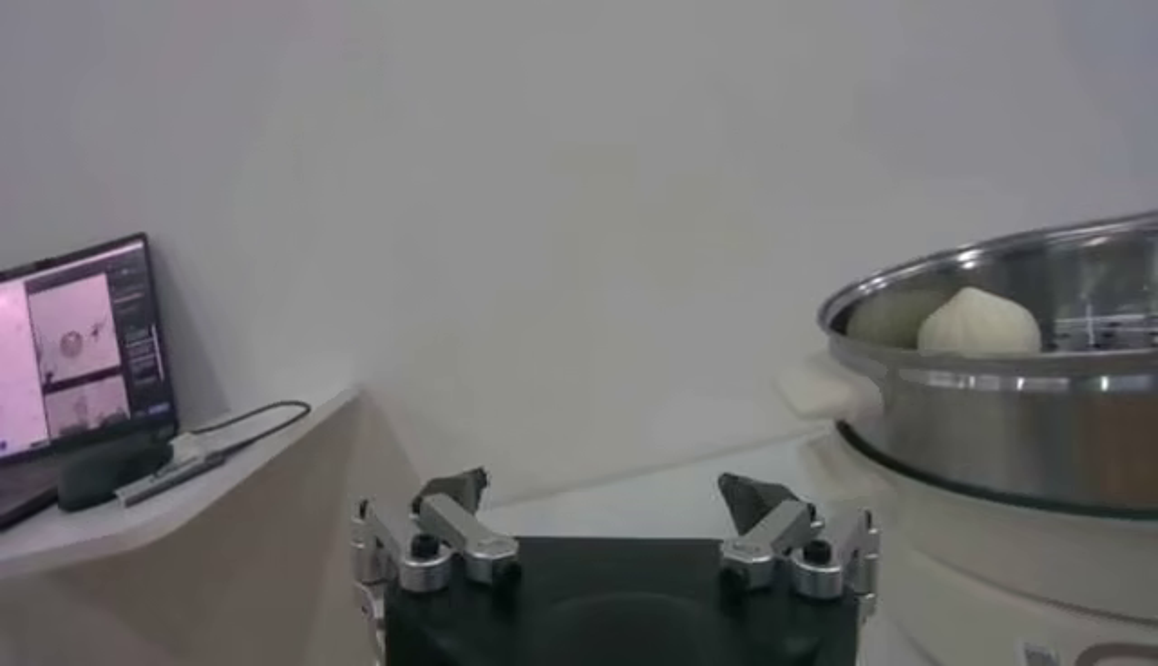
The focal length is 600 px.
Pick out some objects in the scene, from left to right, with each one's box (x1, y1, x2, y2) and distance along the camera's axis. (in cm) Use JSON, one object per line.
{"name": "black laptop", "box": [0, 233, 177, 530], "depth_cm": 75.7}
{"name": "black computer mouse", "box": [58, 436, 174, 512], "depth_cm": 52.0}
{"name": "white electric cooker", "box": [778, 212, 1158, 666], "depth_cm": 26.4}
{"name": "metal steamer pot", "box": [780, 212, 1158, 519], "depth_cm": 24.8}
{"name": "white steamed bun", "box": [917, 288, 1042, 355], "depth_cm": 42.8}

